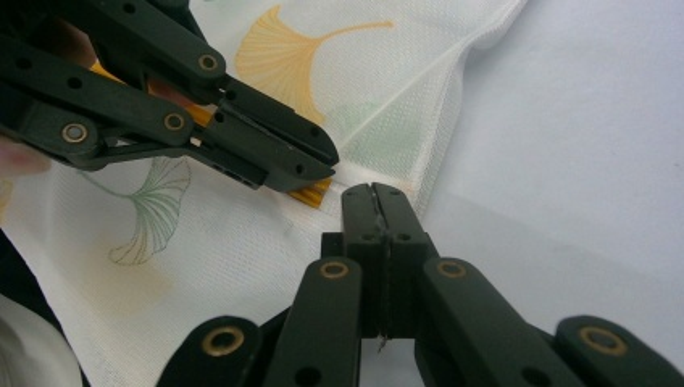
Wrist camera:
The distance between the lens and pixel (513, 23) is 11.9 centimetres.
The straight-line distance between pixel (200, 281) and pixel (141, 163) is 6.3 centimetres.
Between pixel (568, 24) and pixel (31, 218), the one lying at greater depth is pixel (31, 218).
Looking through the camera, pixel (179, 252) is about 13.2 centimetres away.
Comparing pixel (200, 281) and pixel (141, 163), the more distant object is pixel (141, 163).
